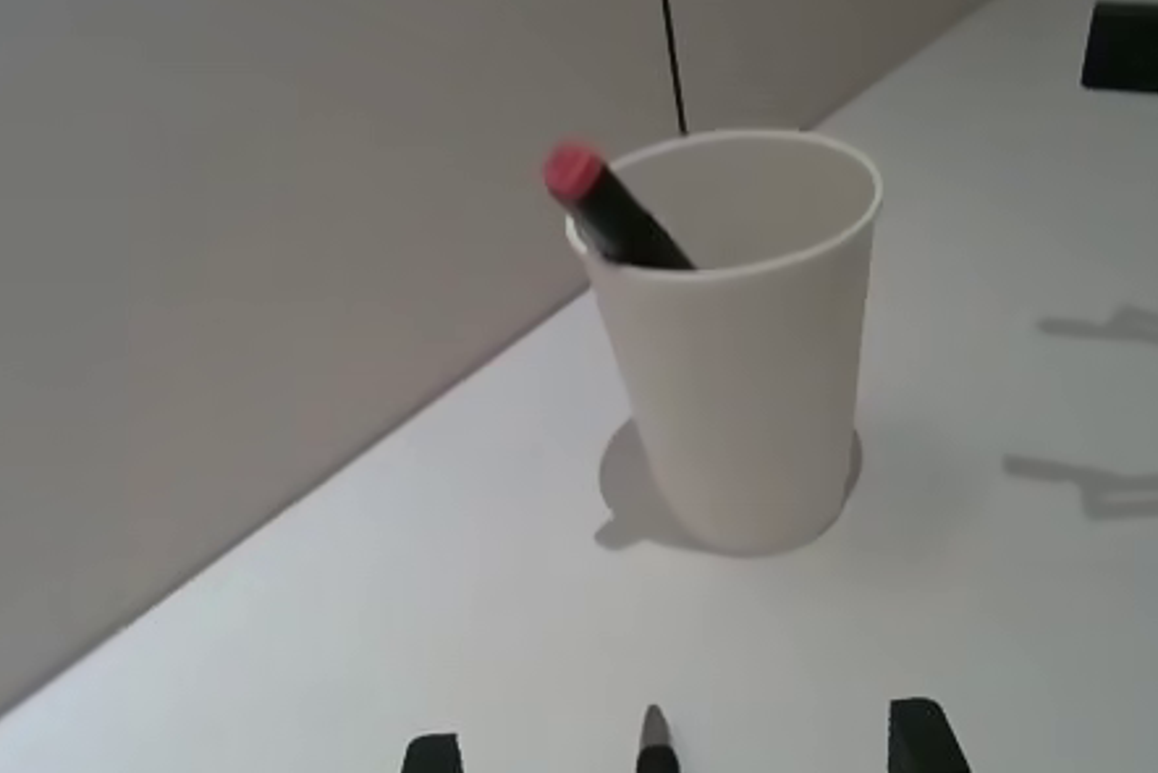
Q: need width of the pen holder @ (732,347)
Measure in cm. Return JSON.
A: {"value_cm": 7.3}
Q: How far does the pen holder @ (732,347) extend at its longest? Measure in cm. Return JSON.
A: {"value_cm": 12.8}
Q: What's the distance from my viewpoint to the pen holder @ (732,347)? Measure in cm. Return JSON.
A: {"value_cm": 26.5}
